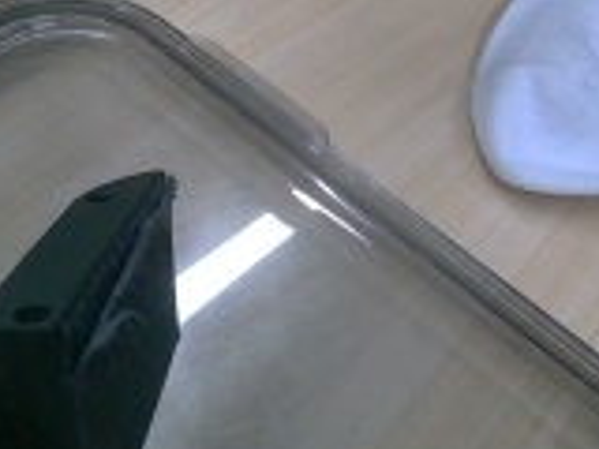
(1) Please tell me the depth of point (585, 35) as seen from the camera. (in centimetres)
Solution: From the viewpoint of this photo, point (585, 35) is 22.7 cm away.
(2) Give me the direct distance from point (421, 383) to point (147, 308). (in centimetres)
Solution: The distance separating point (421, 383) and point (147, 308) is roughly 8.2 cm.
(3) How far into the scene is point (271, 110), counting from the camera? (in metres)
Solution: From where the picture was taken, point (271, 110) is about 0.188 m away.
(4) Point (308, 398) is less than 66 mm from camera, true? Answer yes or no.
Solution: No.
